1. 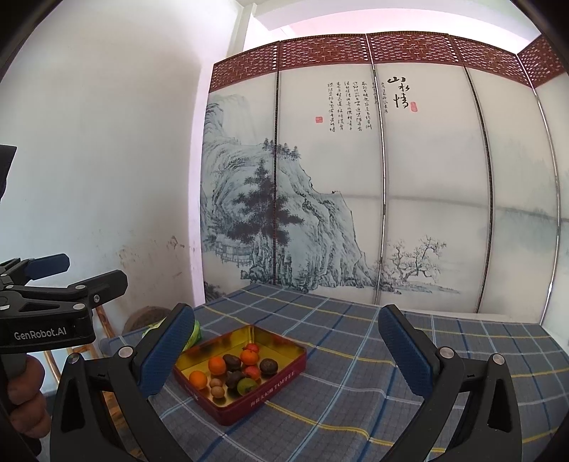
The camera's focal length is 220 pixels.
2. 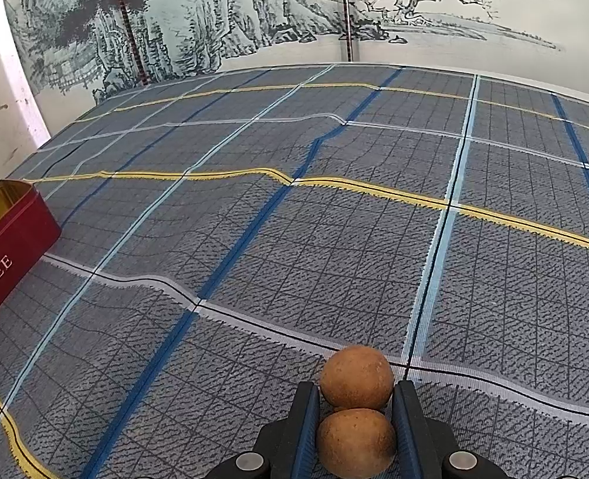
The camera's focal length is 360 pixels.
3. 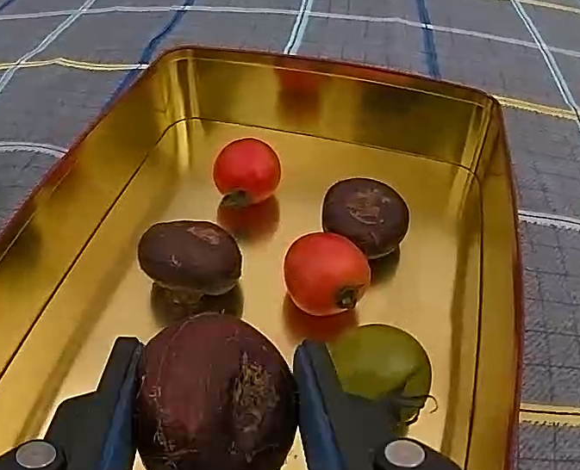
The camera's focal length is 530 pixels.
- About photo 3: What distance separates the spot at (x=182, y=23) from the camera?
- Approximately 40.4 centimetres.
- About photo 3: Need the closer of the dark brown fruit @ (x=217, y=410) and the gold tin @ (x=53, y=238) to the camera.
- The dark brown fruit.
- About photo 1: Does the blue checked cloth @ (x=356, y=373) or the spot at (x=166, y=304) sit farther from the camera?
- The spot at (x=166, y=304).
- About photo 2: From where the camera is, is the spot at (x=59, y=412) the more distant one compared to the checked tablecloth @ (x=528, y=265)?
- No.
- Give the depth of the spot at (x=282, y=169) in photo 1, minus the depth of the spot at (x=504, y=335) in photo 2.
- 86.7 centimetres.
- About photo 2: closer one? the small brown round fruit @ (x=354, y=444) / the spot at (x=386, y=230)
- The small brown round fruit @ (x=354, y=444).
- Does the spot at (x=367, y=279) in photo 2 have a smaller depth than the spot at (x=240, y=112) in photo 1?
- Yes.
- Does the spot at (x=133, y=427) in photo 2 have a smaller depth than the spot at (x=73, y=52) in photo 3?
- Yes.
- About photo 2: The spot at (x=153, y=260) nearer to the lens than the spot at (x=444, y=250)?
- No.
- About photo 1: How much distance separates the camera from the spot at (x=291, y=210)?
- Approximately 100.4 centimetres.
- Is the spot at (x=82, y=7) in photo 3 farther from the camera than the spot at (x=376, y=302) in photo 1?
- No.
